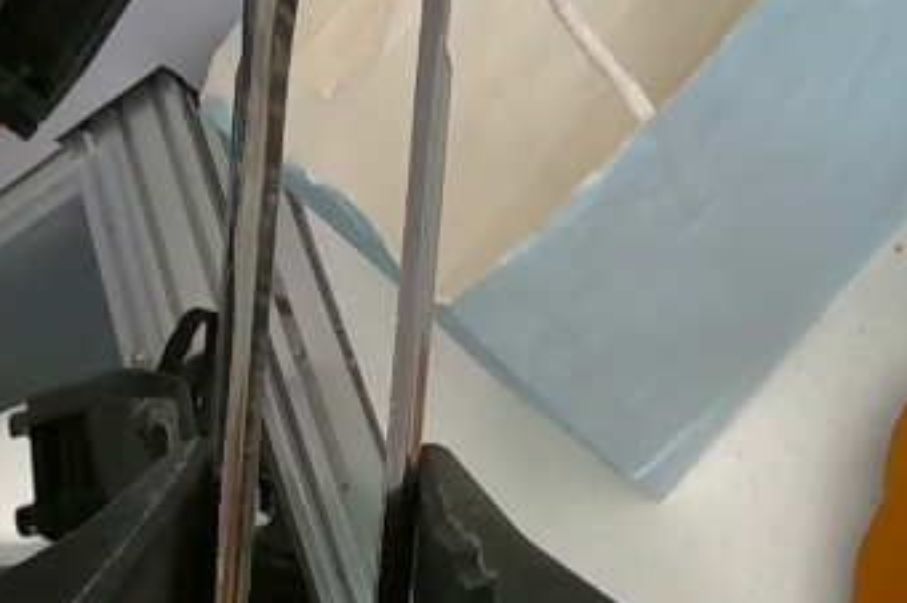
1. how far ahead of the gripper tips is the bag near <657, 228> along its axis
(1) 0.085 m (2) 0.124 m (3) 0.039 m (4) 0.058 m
(2) 0.124 m
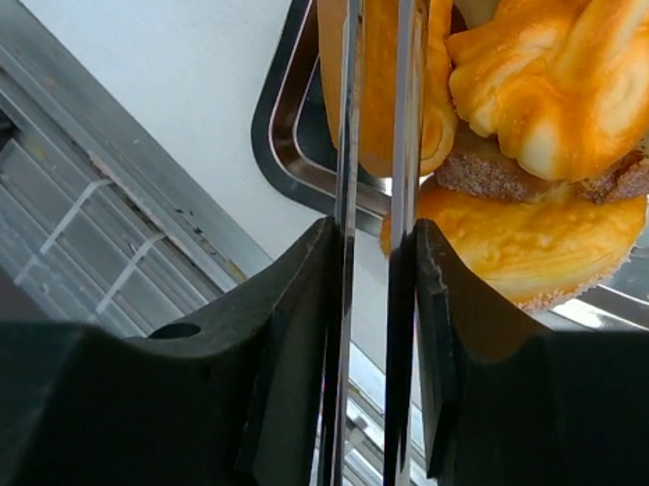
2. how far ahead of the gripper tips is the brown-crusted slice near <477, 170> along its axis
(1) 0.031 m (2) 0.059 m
(2) 0.059 m
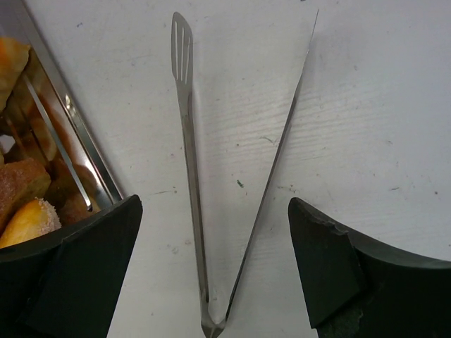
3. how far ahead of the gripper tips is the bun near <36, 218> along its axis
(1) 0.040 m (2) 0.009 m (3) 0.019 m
(1) 0.040 m
